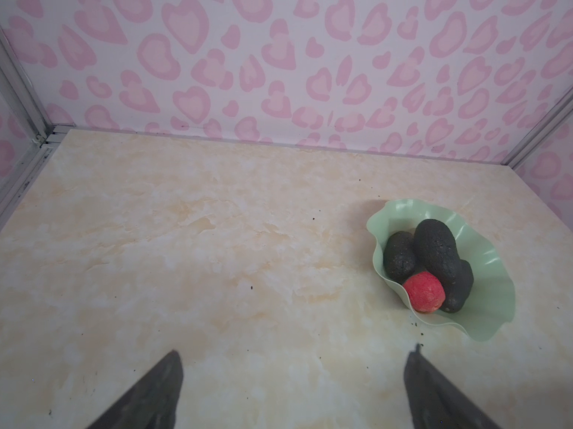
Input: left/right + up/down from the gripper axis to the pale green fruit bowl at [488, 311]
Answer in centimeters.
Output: Go 28.8 cm right and 18.2 cm down.
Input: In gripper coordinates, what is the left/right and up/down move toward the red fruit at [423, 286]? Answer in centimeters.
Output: Move 19.0 cm right and 14.7 cm down.
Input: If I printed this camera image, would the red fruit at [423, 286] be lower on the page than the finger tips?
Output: No.
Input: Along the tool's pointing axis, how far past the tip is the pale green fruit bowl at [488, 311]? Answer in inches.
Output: 8.1 in in the pointing direction.
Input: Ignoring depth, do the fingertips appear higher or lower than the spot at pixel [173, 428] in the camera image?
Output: The fingertips are higher in the camera image.
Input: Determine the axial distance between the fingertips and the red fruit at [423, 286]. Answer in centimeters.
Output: 21.7 cm forward.
